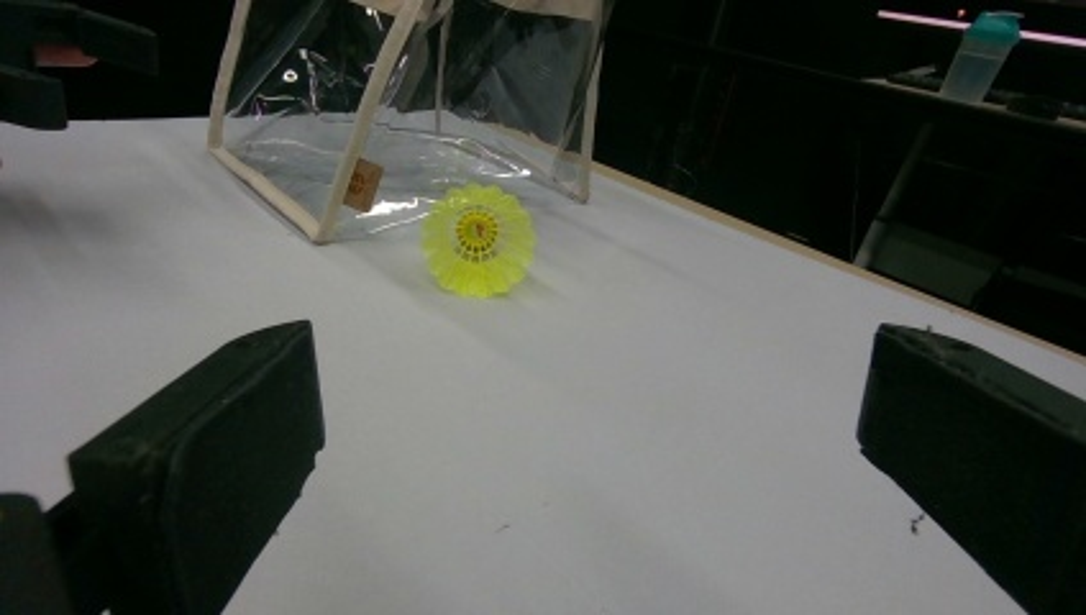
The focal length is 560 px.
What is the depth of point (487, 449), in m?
0.226
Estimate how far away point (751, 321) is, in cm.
35.5
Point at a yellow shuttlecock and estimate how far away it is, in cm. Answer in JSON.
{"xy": [477, 224], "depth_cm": 32.2}
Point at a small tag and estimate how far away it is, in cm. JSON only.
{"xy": [367, 172], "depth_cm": 35.0}
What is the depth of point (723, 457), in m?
0.243
